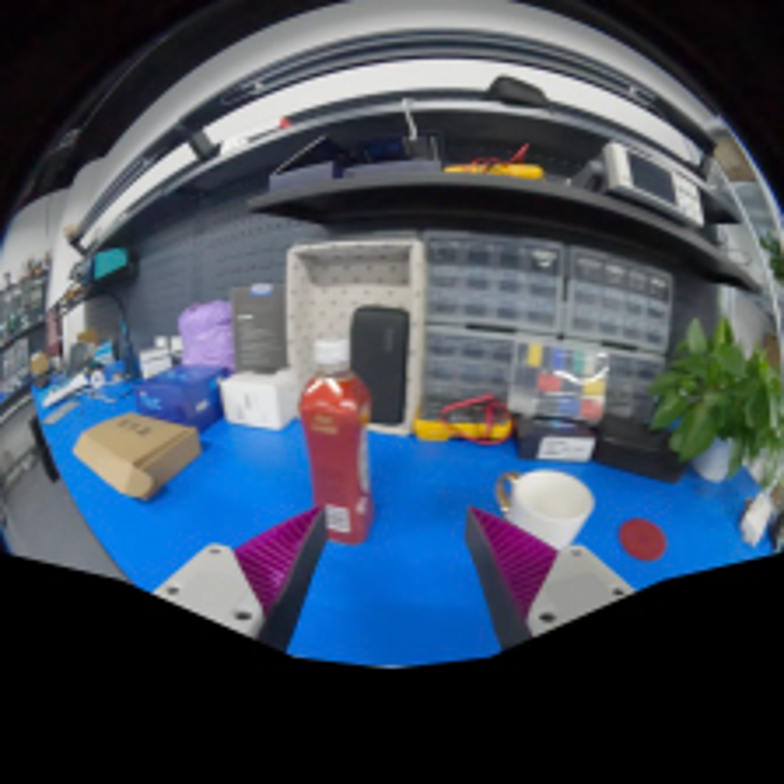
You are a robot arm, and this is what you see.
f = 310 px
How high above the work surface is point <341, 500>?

It's 7.1 centimetres up.

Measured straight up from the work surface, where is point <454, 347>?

It's 15.7 centimetres up.

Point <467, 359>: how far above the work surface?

Its height is 13.5 centimetres.

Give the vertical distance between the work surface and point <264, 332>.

It's 18.3 centimetres up.

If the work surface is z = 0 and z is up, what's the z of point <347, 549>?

It's 0.0 centimetres up.

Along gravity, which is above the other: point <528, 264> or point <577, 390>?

It's point <528, 264>.

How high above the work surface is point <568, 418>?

Its height is 6.1 centimetres.

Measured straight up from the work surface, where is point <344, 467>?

Its height is 11.2 centimetres.

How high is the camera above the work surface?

It's 27.0 centimetres up.

